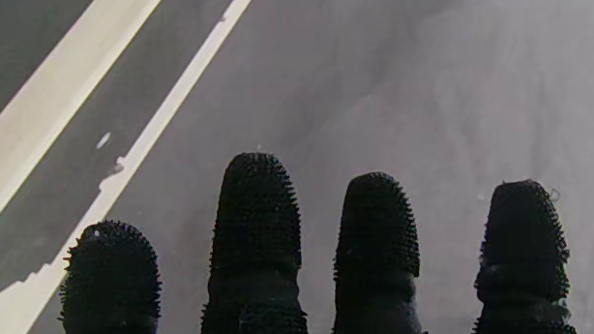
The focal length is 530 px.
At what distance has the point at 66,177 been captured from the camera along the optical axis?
434mm

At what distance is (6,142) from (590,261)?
0.636m

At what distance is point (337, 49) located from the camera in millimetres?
542

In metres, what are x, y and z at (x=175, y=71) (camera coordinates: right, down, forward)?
(-0.101, -0.080, 0.478)

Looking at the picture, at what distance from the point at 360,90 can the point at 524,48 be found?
24.5cm

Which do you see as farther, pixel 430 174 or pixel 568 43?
pixel 568 43

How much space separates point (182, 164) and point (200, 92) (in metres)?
0.066

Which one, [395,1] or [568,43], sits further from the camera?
[568,43]

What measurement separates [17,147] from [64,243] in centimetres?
7.8

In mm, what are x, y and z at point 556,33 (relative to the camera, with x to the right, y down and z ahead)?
(338, -174, 664)

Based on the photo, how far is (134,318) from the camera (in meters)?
0.099

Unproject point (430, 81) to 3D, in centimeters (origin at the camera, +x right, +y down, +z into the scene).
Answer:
(14.9, -9.3, 58.0)

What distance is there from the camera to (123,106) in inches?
18.03

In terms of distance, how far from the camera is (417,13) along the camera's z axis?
58.6 cm

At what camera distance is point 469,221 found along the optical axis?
573mm

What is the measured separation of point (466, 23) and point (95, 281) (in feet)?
1.944

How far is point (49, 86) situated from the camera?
1.435 ft

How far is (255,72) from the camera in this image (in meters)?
0.508

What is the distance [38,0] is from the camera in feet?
1.458

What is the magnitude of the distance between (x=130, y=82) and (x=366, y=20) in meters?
0.244
